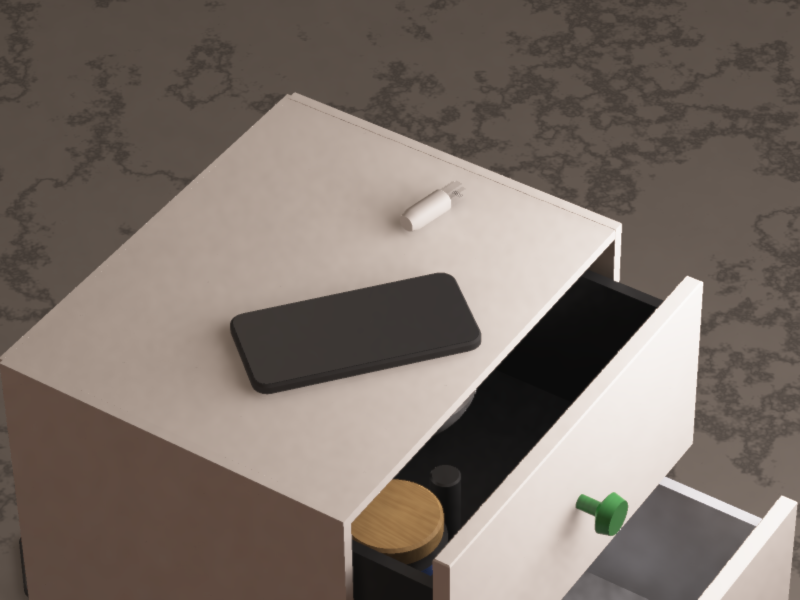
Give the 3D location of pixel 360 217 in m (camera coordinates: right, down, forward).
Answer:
(-0.025, -0.053, 2.142)

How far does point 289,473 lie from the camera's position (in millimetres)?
1967

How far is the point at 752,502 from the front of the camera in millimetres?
2823

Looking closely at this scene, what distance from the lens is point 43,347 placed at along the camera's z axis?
2.052 meters

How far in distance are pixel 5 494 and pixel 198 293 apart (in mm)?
800

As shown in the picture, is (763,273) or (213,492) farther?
(763,273)

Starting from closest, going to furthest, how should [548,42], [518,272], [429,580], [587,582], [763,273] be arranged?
1. [429,580]
2. [518,272]
3. [587,582]
4. [763,273]
5. [548,42]

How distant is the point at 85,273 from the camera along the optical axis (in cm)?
305.5

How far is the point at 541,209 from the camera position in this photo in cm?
214.6

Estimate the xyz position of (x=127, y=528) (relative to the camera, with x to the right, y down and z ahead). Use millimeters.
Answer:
(-170, 142, 2067)

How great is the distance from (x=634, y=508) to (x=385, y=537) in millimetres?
217

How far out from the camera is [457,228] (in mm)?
2132

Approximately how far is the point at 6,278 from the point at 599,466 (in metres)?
1.104

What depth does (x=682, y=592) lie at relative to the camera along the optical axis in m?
2.279

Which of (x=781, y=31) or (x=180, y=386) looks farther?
(x=781, y=31)

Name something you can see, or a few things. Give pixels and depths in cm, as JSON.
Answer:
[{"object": "phone", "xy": [354, 333], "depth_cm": 204.6}]

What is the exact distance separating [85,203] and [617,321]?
1072mm

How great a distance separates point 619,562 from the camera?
229.9 centimetres
